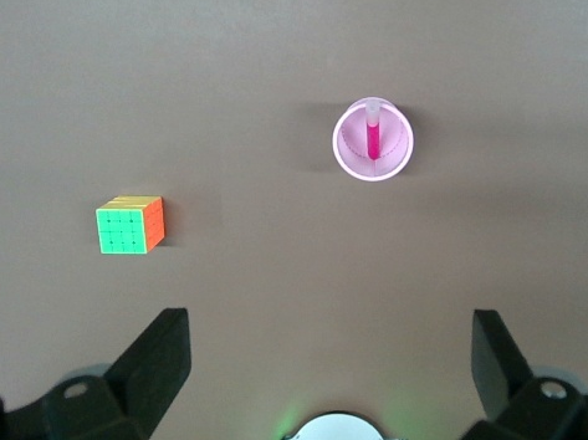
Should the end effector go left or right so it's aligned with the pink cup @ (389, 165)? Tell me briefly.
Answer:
Right, that's it.
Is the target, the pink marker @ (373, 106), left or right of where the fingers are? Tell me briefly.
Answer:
Confirmed: right.
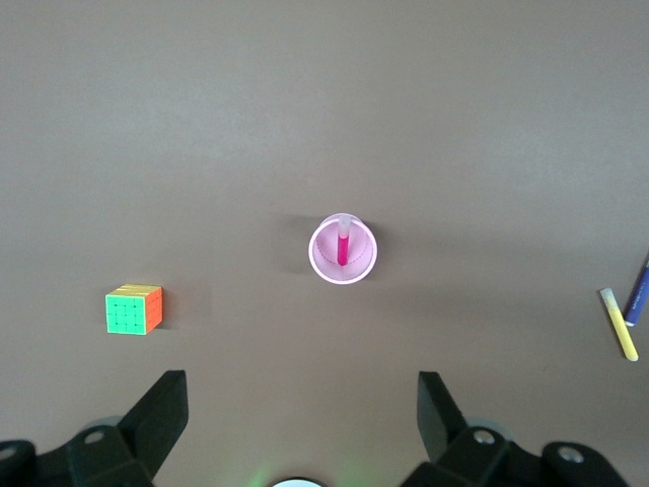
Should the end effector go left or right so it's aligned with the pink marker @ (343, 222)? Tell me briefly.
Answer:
Right, that's it.
